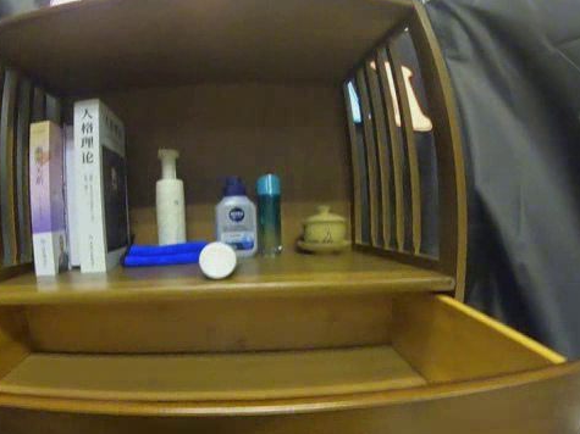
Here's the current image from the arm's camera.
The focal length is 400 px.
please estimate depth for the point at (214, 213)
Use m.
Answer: 0.662 m
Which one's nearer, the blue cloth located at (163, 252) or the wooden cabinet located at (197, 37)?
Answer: the wooden cabinet
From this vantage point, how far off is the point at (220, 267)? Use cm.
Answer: 38.7 cm
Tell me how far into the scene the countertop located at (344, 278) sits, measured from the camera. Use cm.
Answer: 39.9 cm
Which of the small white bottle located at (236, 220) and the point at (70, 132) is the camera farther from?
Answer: the small white bottle located at (236, 220)
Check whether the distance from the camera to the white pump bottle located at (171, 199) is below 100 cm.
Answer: yes
